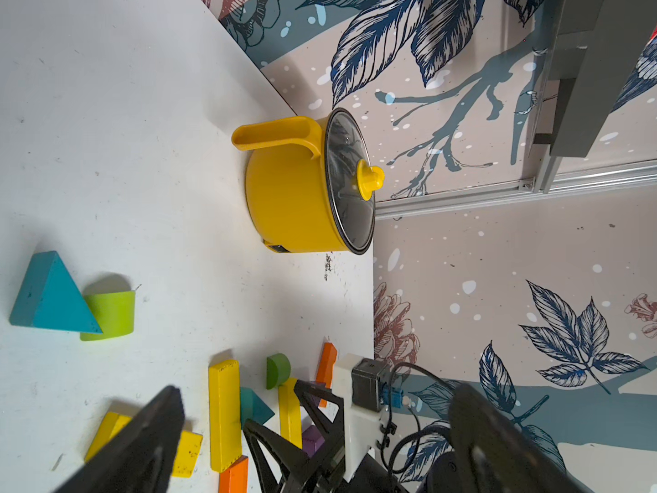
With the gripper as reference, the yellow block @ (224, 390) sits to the left.
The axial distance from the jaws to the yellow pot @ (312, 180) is 25.3 cm.
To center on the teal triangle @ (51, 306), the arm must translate left.
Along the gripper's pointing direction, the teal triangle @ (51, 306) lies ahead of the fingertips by 7.6 cm.
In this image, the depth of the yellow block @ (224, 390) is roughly 30.9 cm.
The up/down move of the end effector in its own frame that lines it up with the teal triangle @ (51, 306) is 3.2 cm down.
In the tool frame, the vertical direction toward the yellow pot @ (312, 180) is down.
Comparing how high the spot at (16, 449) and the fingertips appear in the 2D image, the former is lower.
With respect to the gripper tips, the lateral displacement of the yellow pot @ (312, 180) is 0.3 cm to the left.
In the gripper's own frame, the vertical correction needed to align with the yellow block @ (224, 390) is 19.1 cm down.
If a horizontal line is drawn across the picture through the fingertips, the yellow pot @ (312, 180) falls above it.
